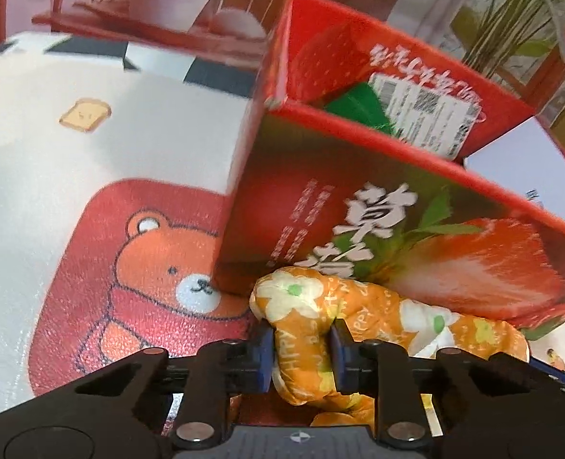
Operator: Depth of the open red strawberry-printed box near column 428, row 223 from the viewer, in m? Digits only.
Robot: 0.149
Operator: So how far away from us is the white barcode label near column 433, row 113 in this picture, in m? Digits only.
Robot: 0.325
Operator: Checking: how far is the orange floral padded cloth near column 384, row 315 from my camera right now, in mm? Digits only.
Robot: 158
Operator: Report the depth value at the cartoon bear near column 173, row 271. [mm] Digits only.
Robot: 200
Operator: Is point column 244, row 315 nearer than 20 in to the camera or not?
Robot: Yes
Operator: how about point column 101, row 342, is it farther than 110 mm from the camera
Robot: Yes
